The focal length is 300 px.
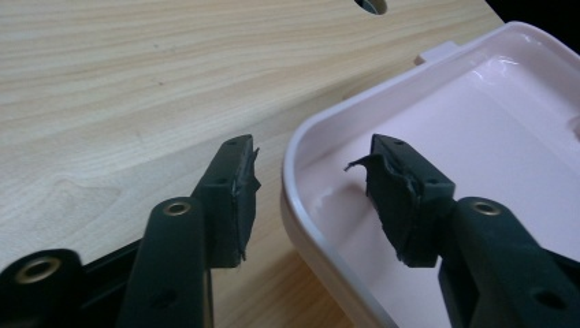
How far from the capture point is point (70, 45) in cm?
17.3

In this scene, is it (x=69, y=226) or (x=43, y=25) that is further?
(x=43, y=25)

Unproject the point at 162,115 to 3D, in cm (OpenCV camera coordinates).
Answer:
(-7.7, -2.9, 17.7)

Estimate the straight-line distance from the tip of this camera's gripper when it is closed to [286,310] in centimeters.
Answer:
8.6

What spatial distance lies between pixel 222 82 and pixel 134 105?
2.29 inches

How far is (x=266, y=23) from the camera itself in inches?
9.59

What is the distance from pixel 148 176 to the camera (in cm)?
16.0

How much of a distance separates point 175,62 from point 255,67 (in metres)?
0.056

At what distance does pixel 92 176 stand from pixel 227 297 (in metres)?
0.092

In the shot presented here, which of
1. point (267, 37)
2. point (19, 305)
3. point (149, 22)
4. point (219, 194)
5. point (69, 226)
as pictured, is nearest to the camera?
point (19, 305)

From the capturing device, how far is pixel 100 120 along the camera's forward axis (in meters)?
0.162

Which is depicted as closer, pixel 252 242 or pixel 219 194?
pixel 219 194

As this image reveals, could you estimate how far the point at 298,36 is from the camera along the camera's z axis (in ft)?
0.831

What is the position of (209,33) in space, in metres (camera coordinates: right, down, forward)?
(-0.059, -0.096, 0.217)

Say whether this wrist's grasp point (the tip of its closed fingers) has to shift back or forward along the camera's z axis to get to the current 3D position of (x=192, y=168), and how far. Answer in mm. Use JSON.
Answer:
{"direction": "forward", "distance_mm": 58}

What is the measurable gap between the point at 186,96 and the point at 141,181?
0.204 feet

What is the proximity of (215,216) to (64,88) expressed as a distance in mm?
143

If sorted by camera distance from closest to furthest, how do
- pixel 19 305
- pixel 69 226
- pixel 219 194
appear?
pixel 19 305 → pixel 219 194 → pixel 69 226

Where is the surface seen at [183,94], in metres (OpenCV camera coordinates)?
(-0.067, -0.044, 0.188)

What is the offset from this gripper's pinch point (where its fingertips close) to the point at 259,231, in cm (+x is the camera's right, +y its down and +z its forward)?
(-2.7, 3.1, 5.8)

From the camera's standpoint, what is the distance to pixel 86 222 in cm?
14.1

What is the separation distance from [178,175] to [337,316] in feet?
0.395

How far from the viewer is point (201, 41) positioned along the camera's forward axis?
21.1cm

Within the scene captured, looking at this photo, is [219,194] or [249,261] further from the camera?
[249,261]

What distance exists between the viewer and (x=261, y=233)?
0.172 meters

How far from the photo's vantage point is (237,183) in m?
0.084

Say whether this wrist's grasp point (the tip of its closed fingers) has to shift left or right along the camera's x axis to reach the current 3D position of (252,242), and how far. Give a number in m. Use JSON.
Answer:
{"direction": "left", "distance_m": 0.031}
